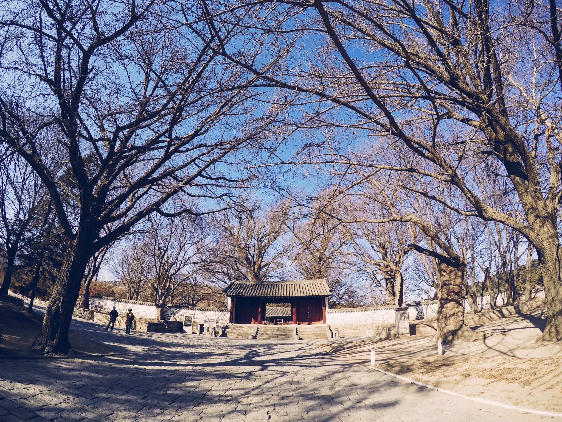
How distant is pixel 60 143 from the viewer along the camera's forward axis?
8.16 metres

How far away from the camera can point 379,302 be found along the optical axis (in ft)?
115

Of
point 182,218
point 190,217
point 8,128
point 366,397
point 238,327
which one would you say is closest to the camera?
point 366,397

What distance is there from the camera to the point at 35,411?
4.17 metres

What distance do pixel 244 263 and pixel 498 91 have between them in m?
26.6

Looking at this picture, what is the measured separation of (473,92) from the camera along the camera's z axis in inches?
259

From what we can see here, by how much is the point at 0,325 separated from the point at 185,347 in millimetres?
6782

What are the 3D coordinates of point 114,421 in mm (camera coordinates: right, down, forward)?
(-2347, 2957, 4363)

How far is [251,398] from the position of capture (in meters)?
6.11

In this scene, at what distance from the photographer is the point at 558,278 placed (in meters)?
6.86

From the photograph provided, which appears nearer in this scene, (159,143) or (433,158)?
(433,158)

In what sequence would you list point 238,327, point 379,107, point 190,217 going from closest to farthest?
point 379,107, point 190,217, point 238,327

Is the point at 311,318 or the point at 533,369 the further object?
the point at 311,318

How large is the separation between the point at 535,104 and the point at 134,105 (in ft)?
32.1

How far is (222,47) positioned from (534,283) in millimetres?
26771

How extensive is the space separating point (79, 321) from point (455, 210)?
2180 cm

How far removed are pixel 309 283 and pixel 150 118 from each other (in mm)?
22392

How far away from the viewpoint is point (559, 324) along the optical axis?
269 inches

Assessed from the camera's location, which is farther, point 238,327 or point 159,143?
point 238,327

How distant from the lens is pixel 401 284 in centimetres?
2202

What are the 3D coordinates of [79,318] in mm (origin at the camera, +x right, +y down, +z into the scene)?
(-14400, 7696, 22234)

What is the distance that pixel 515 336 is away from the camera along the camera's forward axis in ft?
28.1

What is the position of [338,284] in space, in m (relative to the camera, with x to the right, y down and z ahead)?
(6.26, 8.06, 33.94)
